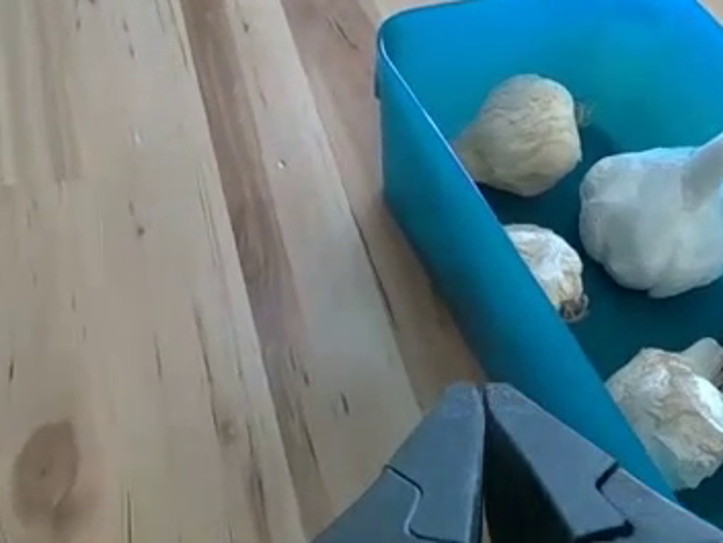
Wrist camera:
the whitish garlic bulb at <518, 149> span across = 4 cm
